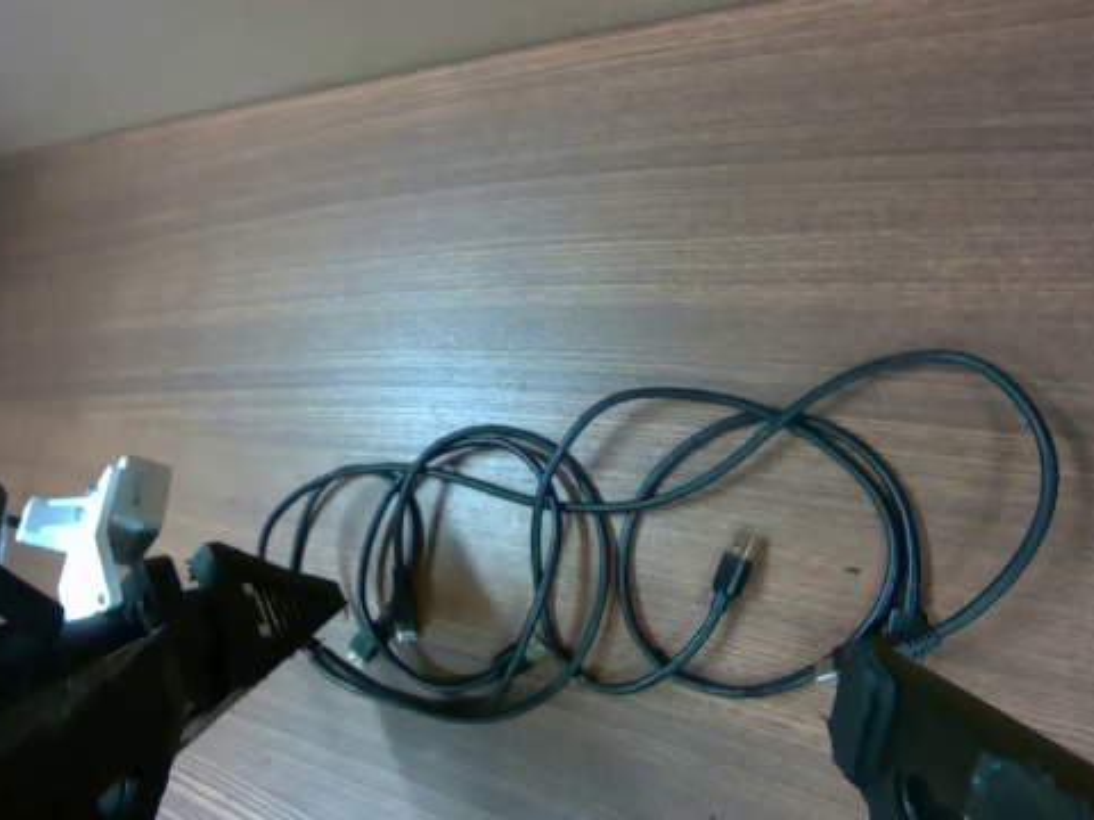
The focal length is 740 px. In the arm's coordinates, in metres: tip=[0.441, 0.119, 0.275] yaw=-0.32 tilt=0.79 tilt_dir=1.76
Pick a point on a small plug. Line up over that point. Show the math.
Small plug: pixel (732, 577)
Where the gripper would land: (795, 616)
Gap right in the image ≈ -0.026 m
Gap up in the image ≈ 0.018 m
Image right, in the arm's axes = (cos(yaw), sin(yaw)) = (cos(-0.32), sin(-0.32)) = (0.949, -0.315)
Image up, in the arm's axes = (-sin(yaw), cos(yaw)) = (0.315, 0.949)
Move = gap right × image right + gap up × image up = -0.026 × (0.949, -0.315) + 0.018 × (0.315, 0.949) = (-0.019, 0.025) m
Target = tip + move = (0.441, 0.119) + (-0.019, 0.025) = (0.422, 0.144) m
Distance to move = √((-0.019)² + 0.025²) = 0.031 m
Lined up already (within 0.02 m)? 0.031 ≥ 0.02, so no
